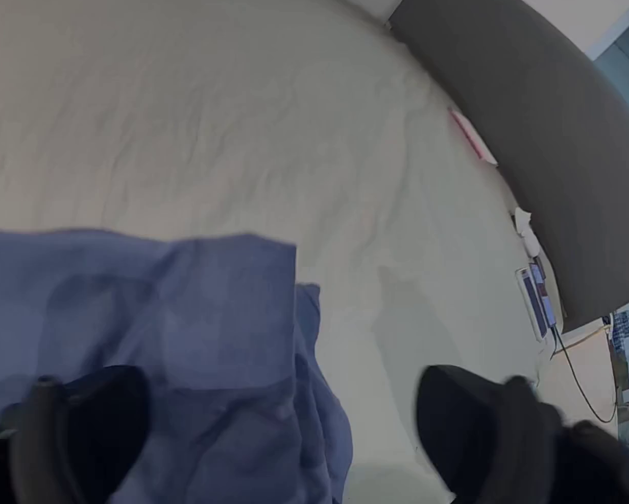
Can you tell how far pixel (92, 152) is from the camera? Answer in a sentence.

The estimated depth of pixel (92, 152) from the camera is 153 mm.

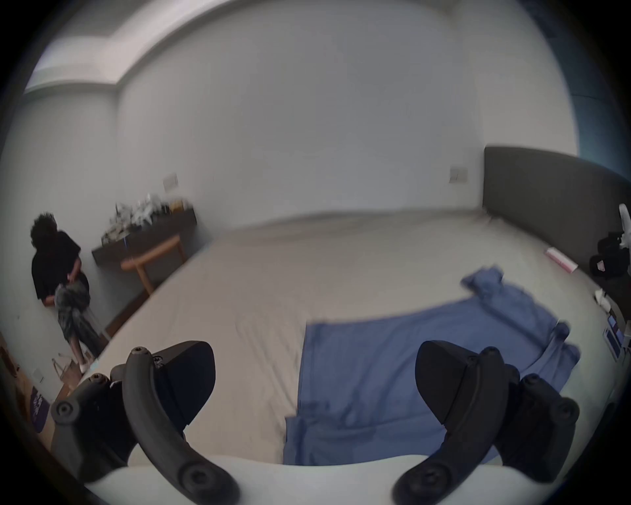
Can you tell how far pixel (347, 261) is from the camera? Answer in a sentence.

The estimated depth of pixel (347, 261) from the camera is 669 mm.

